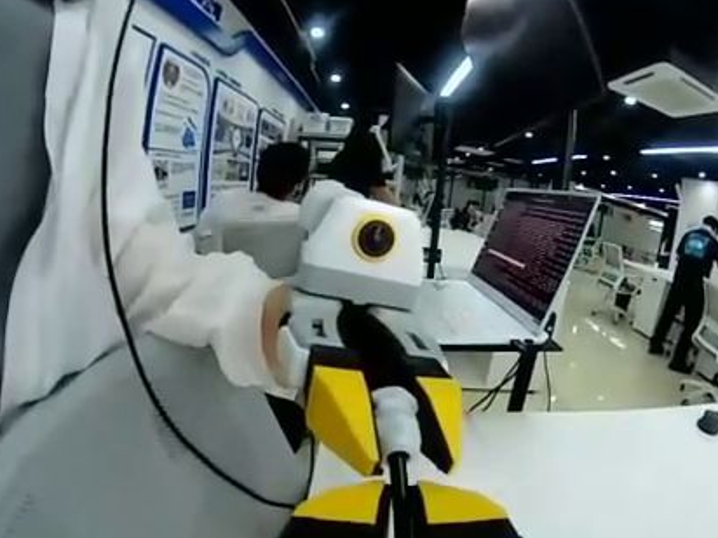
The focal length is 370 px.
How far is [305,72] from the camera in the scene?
381.4cm

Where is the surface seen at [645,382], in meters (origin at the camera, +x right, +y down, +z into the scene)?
(2.245, 0.829, 2.143)

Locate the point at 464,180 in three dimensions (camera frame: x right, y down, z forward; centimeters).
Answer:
(138.5, -123.1, 473.8)

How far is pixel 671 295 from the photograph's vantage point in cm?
249.4

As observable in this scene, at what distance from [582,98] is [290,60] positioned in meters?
3.735

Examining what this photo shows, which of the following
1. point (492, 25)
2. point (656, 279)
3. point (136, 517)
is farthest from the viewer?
point (656, 279)

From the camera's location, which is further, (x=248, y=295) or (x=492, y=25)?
(x=492, y=25)

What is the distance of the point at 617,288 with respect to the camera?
138.74 inches

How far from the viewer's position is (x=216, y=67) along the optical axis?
2209 mm

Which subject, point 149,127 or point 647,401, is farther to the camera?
point 647,401

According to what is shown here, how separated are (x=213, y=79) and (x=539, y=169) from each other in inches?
156.64

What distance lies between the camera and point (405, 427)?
4.98 inches

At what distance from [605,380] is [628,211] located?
12.080 feet

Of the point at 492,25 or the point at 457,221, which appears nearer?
the point at 492,25

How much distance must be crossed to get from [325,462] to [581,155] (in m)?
5.827

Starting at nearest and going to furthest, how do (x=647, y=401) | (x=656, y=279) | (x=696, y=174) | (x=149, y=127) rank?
(x=149, y=127)
(x=647, y=401)
(x=656, y=279)
(x=696, y=174)

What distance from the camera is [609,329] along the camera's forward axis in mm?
3308

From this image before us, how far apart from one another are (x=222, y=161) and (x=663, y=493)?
293.4cm

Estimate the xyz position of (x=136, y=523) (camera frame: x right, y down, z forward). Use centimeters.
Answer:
(-16.2, 16.3, 17.3)

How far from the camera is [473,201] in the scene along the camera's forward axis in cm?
463.7

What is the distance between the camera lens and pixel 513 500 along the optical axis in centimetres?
36.0

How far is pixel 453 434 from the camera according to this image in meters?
0.133

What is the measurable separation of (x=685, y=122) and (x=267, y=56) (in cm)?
460.2
